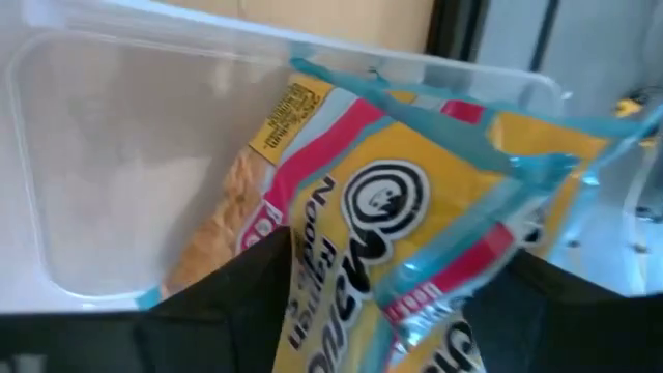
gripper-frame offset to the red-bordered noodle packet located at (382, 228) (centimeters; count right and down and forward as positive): (0.3, -1.7, -2.2)
